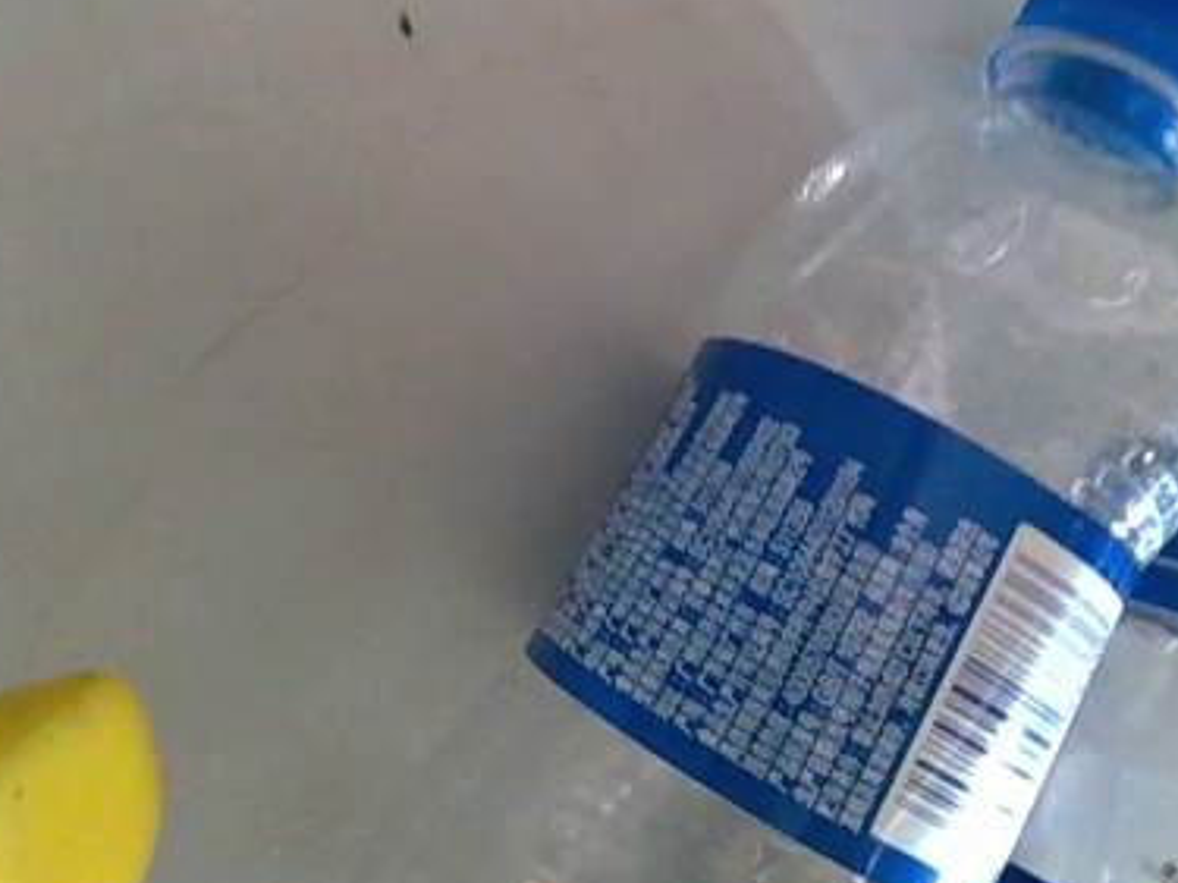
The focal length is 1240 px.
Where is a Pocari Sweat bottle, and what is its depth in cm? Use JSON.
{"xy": [739, 802], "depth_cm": 11.4}
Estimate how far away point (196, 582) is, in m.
0.146
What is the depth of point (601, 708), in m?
0.120
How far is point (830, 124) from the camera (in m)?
0.176
